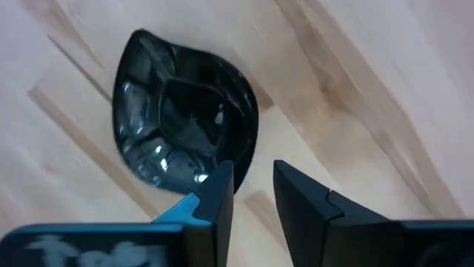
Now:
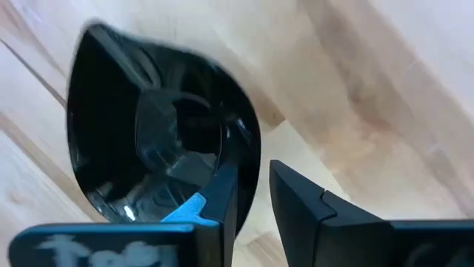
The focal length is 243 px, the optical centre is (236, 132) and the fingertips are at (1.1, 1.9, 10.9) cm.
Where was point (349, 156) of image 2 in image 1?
[320, 131]
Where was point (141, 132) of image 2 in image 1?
[163, 110]
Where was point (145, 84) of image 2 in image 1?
[169, 74]
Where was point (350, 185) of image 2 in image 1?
[321, 154]
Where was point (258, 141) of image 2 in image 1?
[257, 119]
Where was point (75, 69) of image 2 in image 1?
[121, 64]
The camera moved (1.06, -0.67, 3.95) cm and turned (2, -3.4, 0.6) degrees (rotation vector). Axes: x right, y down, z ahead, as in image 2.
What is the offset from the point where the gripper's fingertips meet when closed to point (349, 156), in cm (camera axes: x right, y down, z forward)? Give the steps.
Same point in image 1: (320, 131)
Lens distortion: small
With the camera's turn undone = (320, 131) rotated by (-2, 3.4, -0.6) degrees = (337, 139)
Disparity in y = 139 - 156 = -17 px
Pixels from centre = 139 - 132 = 7 px
Depth = (focal length × move down - pixels from centre × move ahead) / disparity = (243 × (-0.67) - 7 × 3.95) / (-17) = (-162.81 - 27.65) / (-17) = -190.46 / (-17) = 11.2 cm
Right of the camera = (x - centre x) × depth / focal length = (349 - 236) × 11.2 / 243 = 5.2 cm
Down from the camera = (y - centre y) × depth / focal length = (156 - 132) × 11.2 / 243 = 1.1 cm
From the fingertips = (right, down, depth) - fingertips = (5.2, 1.1, 11.2) - (1.1, 1.9, 10.9) = (4.1, -0.8, 0.3) cm
Between the fingers? maybe
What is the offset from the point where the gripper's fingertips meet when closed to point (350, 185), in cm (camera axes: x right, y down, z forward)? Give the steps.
Same point in image 1: (321, 154)
Lens distortion: small
With the camera's turn undone = (321, 154) rotated by (-2, 3.4, -0.6) degrees = (338, 162)
Disparity in y = 162 - 185 = -23 px
Pixels from centre = 162 - 132 = 30 px
Depth = (focal length × move down - pixels from centre × move ahead) / disparity = (243 × (-0.67) - 30 × 3.95) / (-23) = (-162.81 - 118.5) / (-23) = -281.31 / (-23) = 12.2 cm
Right of the camera = (x - centre x) × depth / focal length = (350 - 236) × 12.2 / 243 = 5.7 cm
Down from the camera = (y - centre y) × depth / focal length = (185 - 132) × 12.2 / 243 = 2.7 cm
From the fingertips = (right, down, depth) - fingertips = (5.7, 2.7, 12.2) - (1.1, 1.9, 10.9) = (4.6, 0.8, 1.3) cm
Between the fingers? maybe
